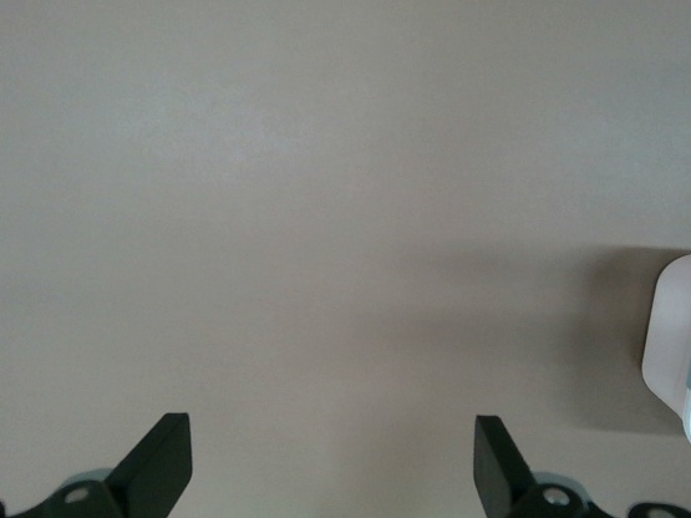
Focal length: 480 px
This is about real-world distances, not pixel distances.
**How far is the spot at pixel 179,203 from the spot at pixel 64,335?**
approx. 240 mm

**What distance separates the spot at pixel 463,309 from the spot at pixel 431,463?**
approx. 221 mm

**Depth to the spot at pixel 376,143, please.**
approx. 600 mm

**Depth estimate for the spot at pixel 463,309, please.**
approx. 624 mm

